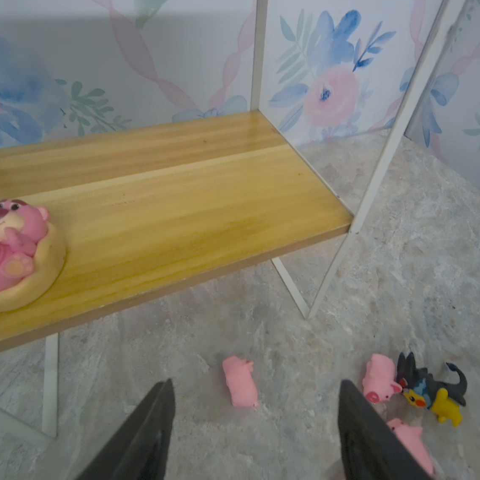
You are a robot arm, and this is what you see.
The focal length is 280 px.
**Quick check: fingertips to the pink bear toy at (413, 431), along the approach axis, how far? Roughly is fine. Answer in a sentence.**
To be level with the pink bear toy at (413, 431), the gripper must still advance 4 inches.

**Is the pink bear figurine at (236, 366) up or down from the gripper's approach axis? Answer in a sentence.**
To aim directly at the pink bear figurine at (236, 366), the end effector must shift, in its own frame, down.

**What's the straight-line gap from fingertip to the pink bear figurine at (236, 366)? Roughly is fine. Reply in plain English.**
Distance from the fingertips to the pink bear figurine at (236, 366): 8 inches.

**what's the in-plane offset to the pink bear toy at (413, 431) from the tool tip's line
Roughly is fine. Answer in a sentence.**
In the plane normal to the approach direction, the tool must move to align with the pink bear toy at (413, 431) by 6 inches right and 7 inches down.

